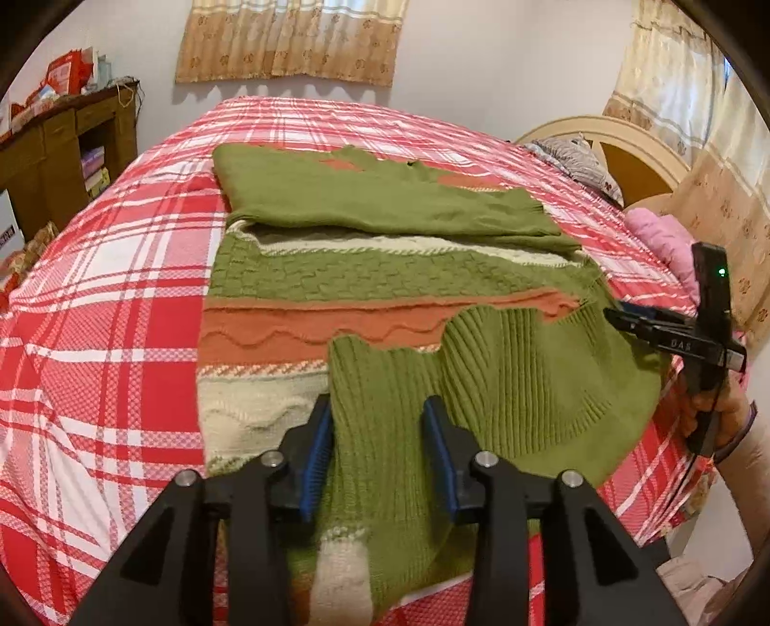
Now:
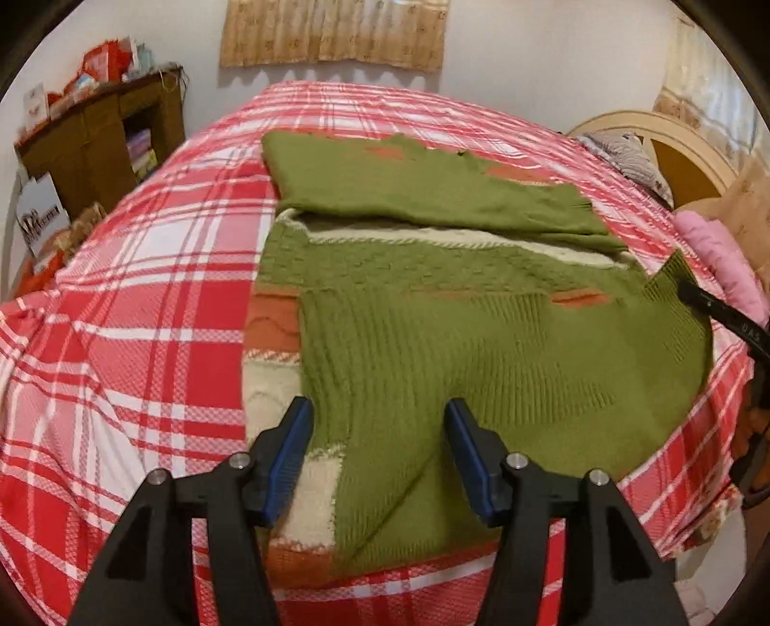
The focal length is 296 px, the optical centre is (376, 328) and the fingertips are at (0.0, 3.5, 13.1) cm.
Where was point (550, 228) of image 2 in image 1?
[503, 232]
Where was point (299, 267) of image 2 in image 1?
[251, 278]
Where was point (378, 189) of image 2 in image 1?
[330, 200]
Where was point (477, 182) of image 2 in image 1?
[428, 190]
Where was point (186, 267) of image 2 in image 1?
[136, 284]
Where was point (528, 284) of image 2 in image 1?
[484, 287]
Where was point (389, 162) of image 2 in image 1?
[339, 173]
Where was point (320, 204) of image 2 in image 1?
[271, 215]
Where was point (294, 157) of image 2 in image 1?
[245, 170]
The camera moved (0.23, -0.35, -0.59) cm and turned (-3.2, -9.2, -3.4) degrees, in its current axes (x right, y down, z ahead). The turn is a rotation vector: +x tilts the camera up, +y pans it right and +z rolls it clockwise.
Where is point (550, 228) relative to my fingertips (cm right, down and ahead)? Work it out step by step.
Same point in image 1: (503, 232)
Lens distortion: too large to triangulate
Depth ≈ 24.6 cm
Right of the camera ≈ 17.4 cm
Down from the camera ≈ -9.9 cm
Offset = (right, down, depth) − fingertips = (17.4, -9.9, 24.6) − (0.0, 3.5, 13.1) = (17.4, -13.4, 11.5) cm
Would closing now pinch that exact spot? no
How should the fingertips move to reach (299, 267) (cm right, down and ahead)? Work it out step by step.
Same point in image 1: (251, 278)
Lens distortion: small
Without the rotation = (251, 278) rotated by (3.2, 9.2, 3.4) degrees = (306, 258)
Disparity in y = 258 − 267 = -9 px, too small to triangulate
Depth ≈ 15.9 cm
Right of the camera ≈ -4.3 cm
Down from the camera ≈ -3.4 cm
Offset = (right, down, depth) − fingertips = (-4.3, -3.4, 15.9) − (0.0, 3.5, 13.1) = (-4.3, -6.9, 2.8) cm
Would closing now pinch that exact spot? no
